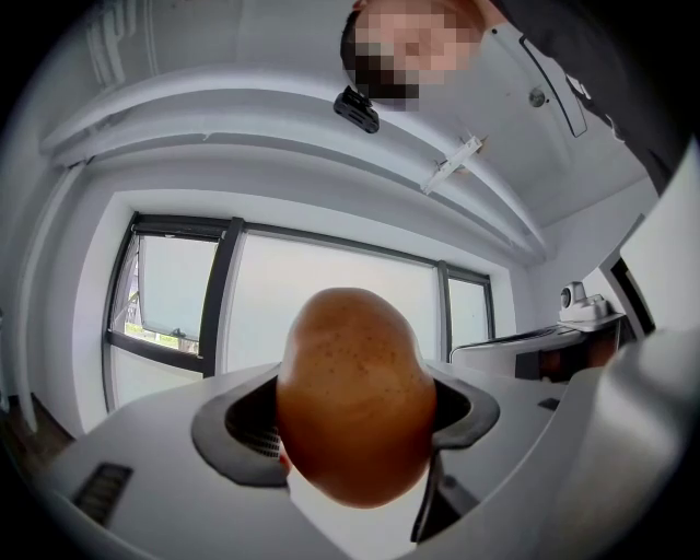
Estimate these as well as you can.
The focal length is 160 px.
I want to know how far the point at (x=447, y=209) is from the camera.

The point at (x=447, y=209) appears at a camera distance of 105.9 cm.

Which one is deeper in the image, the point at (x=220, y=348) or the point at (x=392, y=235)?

Measured from the camera, the farther of the point at (x=392, y=235) and the point at (x=220, y=348) is the point at (x=392, y=235).

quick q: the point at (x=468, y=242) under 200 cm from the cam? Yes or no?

yes

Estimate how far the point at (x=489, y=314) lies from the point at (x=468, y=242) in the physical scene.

The 3D distance between the point at (x=468, y=242) and the point at (x=489, y=314) comes to 101.5 cm.

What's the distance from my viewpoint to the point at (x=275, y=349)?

The camera is separated from the point at (x=275, y=349) by 87.3 cm.

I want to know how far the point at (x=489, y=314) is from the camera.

The point at (x=489, y=314) has a depth from the camera of 156.4 cm.

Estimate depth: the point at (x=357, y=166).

From the lens, the point at (x=357, y=166) is about 79.7 cm away.

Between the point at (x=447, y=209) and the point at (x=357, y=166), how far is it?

A string stretched from the point at (x=357, y=166) to the point at (x=447, y=209) would measure 73.6 cm.

